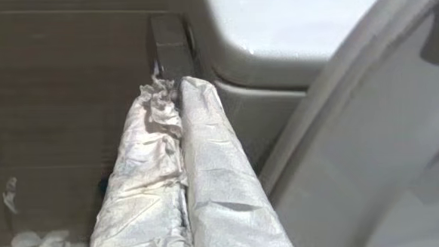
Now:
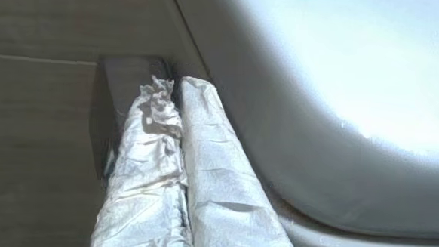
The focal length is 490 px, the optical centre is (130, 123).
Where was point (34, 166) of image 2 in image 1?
[113, 85]
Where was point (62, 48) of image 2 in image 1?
[127, 4]
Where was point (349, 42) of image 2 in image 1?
[239, 15]
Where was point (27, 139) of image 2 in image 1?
[107, 67]
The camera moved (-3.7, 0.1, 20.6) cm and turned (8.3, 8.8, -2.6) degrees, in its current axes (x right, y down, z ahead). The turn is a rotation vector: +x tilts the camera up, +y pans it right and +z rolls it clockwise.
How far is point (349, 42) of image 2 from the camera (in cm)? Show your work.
Same point in image 1: (239, 15)
Lens distortion: small
Corrected for the turn = (239, 15) rotated by (-8.3, -8.8, 2.6) degrees = (164, 92)
Disparity in x = 164 - 349 = -185 px
Pixels from centre = 164 - 130 = 34 px
Depth = (focal length * move right - pixels from centre * move ahead) / disparity = (490 * (-3.7) - 34 * 20.6) / (-185) = (-1813 - 700.4) / (-185) = -2513.4 / (-185) = 13.6 cm
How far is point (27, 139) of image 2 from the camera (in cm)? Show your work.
Same point in image 1: (107, 67)
Lens distortion: small
Corrected for the turn = (107, 67) rotated by (-8.3, -8.8, 2.6) degrees = (32, 135)
Disparity in x = 32 - 27 = 5 px, too small to triangulate
Depth by eye ≈ 45.2 cm
